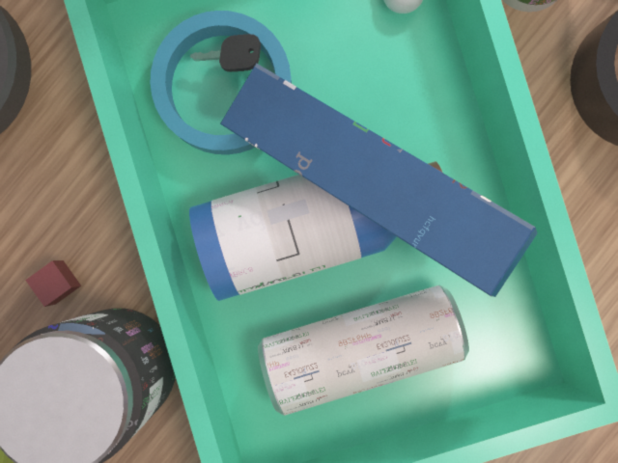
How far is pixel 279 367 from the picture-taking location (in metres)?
0.47

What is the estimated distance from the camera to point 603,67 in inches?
18.82

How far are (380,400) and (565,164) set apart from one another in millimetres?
216

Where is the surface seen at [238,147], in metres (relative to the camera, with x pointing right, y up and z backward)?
(-0.049, 0.058, -0.498)

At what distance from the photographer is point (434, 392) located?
517mm

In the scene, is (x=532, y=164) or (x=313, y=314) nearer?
(x=532, y=164)

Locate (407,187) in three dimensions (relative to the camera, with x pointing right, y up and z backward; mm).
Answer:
(55, 25, -407)

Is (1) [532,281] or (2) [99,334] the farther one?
(1) [532,281]

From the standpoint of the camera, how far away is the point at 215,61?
52.3 centimetres

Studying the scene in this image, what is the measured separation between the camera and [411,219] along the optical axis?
40.4 centimetres

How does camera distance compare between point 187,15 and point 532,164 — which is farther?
point 187,15

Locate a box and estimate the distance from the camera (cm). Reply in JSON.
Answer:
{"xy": [380, 180], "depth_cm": 41.2}

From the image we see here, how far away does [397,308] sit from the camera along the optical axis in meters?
0.48

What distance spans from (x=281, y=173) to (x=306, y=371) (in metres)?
0.14

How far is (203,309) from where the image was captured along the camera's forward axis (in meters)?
0.52

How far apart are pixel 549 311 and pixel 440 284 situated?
76mm

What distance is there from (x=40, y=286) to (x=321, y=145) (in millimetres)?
224

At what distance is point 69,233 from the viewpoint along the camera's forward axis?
52.3 centimetres
